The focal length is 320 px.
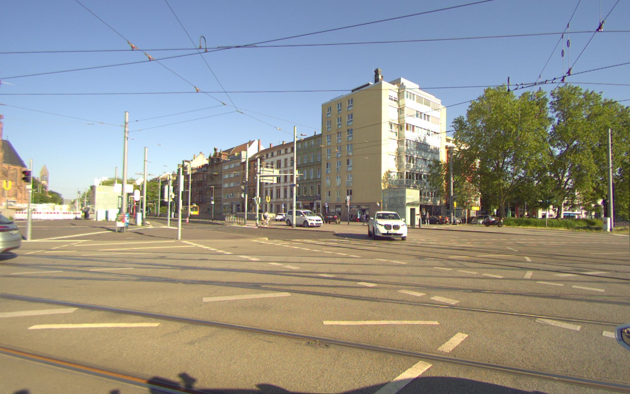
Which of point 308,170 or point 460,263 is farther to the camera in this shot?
point 308,170

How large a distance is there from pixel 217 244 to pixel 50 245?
6.01 meters

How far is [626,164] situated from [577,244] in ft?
150

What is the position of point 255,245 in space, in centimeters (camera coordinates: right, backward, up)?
(-259, -1339, -185)

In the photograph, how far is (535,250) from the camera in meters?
13.6

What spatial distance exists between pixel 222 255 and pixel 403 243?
348 inches

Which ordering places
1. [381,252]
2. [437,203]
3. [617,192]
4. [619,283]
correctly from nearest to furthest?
[619,283], [381,252], [617,192], [437,203]

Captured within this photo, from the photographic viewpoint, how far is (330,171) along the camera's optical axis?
207ft

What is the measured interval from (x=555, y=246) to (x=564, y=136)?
39.8 m

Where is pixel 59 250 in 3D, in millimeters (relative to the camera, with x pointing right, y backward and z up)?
(-8818, -11040, -1661)

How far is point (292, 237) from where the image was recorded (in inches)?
712

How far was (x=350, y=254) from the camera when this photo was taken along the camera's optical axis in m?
11.1

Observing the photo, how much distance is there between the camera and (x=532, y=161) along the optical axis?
44187 millimetres

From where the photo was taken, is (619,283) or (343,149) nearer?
(619,283)

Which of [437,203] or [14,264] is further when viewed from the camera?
[437,203]

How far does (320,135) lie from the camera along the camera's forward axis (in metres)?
66.2

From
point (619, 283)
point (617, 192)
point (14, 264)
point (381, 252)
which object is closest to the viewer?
point (619, 283)

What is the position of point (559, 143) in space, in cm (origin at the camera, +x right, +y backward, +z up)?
(3838, -5120, 844)

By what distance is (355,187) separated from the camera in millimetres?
57638

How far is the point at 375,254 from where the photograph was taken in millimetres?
11284

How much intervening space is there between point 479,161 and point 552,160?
9.27 meters

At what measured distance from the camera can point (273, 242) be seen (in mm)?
15051

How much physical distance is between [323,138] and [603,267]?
57.9 meters
